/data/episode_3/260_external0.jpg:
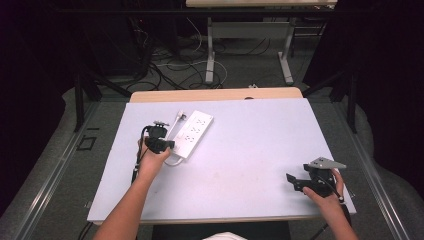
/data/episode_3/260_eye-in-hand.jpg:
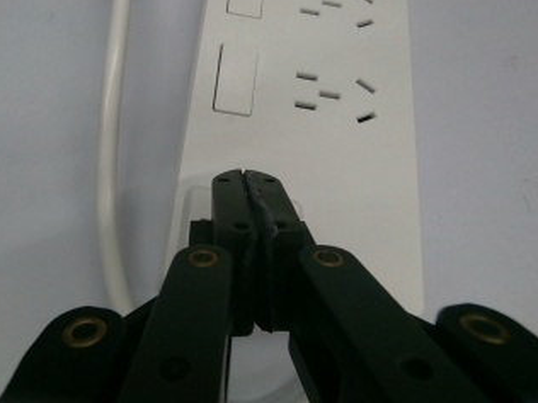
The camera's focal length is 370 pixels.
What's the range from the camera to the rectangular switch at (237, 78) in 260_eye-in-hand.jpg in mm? 135 mm
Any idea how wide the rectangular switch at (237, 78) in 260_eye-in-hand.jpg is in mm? 14 mm
